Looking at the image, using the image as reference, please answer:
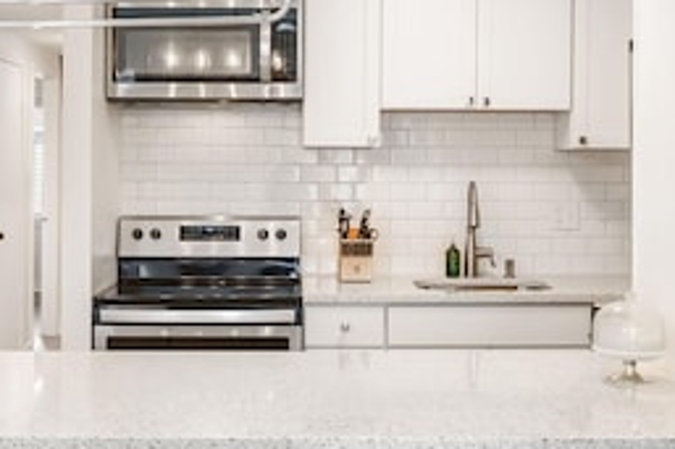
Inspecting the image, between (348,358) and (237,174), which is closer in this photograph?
(348,358)

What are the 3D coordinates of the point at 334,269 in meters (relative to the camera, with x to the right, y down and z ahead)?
(-0.01, 0.19, 4.26)

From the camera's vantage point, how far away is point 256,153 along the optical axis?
4234 mm

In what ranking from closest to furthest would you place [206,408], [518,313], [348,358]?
[206,408] → [348,358] → [518,313]

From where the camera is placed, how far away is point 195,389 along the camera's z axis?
209 cm

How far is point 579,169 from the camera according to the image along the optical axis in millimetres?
4274

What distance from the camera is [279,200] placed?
424cm

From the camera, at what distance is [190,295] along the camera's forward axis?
3793 millimetres

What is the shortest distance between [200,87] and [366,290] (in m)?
1.03

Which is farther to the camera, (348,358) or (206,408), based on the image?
(348,358)

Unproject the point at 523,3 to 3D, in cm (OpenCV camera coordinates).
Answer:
(75, -89, 390)

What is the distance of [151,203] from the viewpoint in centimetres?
422

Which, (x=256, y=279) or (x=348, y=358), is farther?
(x=256, y=279)

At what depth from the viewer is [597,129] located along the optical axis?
13.0 feet

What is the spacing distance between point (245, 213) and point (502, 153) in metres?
1.15

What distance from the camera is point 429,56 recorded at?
3901 millimetres

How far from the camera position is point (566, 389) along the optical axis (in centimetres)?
214

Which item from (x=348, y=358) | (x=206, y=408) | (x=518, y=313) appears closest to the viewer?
(x=206, y=408)

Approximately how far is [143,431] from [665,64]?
1484mm

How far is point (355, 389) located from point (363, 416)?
23 cm

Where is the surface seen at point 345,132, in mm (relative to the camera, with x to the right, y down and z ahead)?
(30, -373, 3928)

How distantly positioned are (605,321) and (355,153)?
2180 mm

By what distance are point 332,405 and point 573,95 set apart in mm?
2386
